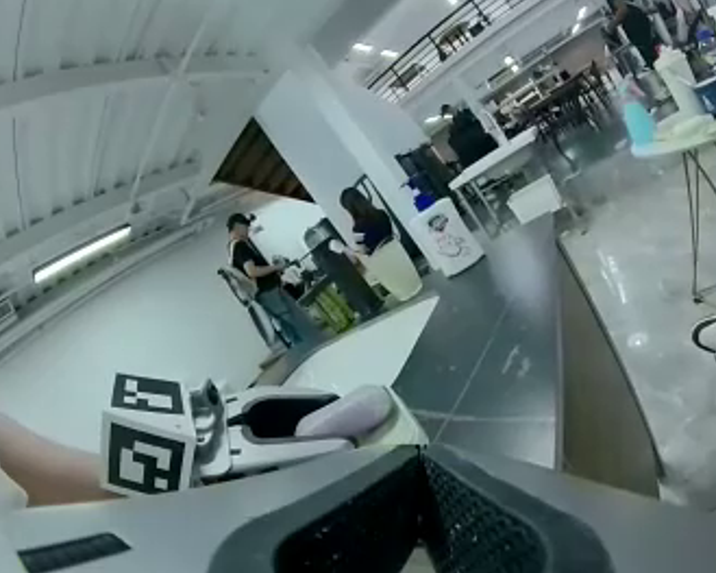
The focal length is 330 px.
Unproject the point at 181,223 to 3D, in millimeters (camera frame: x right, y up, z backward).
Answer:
(-2627, 908, -4706)

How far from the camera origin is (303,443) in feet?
0.814

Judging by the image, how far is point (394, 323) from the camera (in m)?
0.538

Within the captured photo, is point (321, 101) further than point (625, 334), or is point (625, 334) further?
point (321, 101)

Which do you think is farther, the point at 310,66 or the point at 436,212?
the point at 310,66

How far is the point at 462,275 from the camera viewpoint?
1.655 feet

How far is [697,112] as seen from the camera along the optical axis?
1.620ft

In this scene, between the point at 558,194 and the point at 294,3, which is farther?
the point at 294,3

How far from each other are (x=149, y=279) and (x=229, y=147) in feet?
7.521

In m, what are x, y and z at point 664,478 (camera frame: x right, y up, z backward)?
(0.749, -0.506, -0.541)

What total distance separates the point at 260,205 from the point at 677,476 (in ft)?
18.270

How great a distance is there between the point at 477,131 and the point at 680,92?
3606mm

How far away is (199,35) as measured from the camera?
1913 mm

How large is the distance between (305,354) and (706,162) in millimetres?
2736

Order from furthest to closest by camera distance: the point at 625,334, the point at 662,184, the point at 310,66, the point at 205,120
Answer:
the point at 205,120
the point at 310,66
the point at 662,184
the point at 625,334

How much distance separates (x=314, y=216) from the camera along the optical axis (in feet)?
17.448

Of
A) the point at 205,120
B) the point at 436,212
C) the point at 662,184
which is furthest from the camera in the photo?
the point at 205,120

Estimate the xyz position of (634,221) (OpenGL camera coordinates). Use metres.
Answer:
(1.700, 0.412, -1.577)

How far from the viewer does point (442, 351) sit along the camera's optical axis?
33.7 cm

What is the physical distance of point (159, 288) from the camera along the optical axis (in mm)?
4619

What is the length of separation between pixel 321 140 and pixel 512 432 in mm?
3435

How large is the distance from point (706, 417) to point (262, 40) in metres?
3.858

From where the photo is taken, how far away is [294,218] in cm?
525.8
